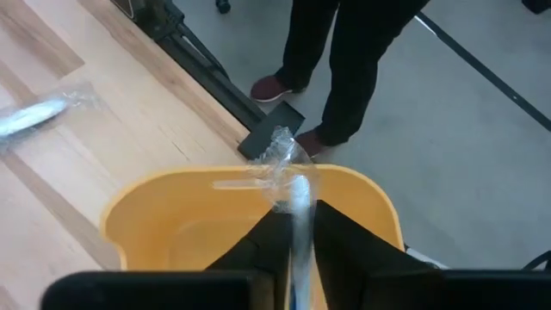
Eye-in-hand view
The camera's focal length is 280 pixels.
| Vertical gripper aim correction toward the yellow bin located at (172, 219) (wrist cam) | down |
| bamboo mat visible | Nope. |
